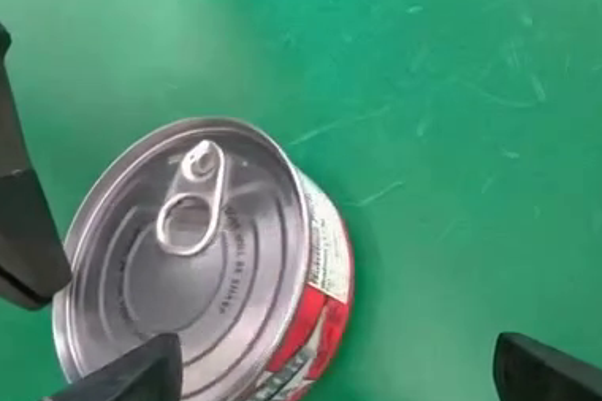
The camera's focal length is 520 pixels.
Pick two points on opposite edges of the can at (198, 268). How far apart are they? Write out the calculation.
Physical size ~ 8.7 cm
Opposite edges: (75, 217), (344, 330)
Size in the image = sqrt((344 - 75)**2 + (330 - 217)**2) = 292 px
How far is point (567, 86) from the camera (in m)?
0.137
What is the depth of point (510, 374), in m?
0.100
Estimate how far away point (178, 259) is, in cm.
14.3
